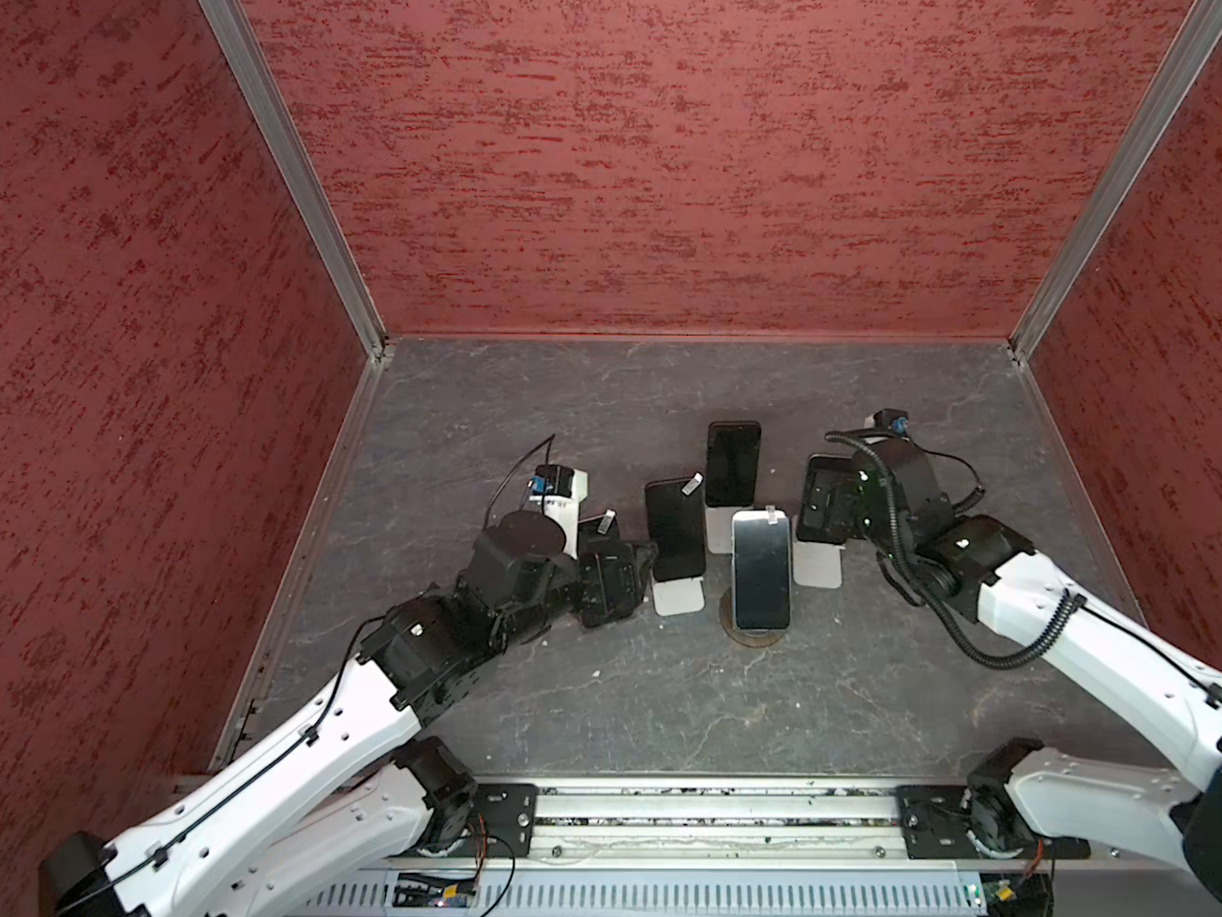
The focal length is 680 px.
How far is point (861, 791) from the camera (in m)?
0.79
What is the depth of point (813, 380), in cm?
118.3
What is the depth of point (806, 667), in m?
0.87
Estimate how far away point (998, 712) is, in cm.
84.3
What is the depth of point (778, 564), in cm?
85.0
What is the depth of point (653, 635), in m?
0.89
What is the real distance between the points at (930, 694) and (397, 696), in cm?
65.3
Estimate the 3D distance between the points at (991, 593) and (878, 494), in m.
0.13
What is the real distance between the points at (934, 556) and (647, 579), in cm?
28.2
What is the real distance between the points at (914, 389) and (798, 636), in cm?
49.6
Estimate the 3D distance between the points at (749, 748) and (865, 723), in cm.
14.7
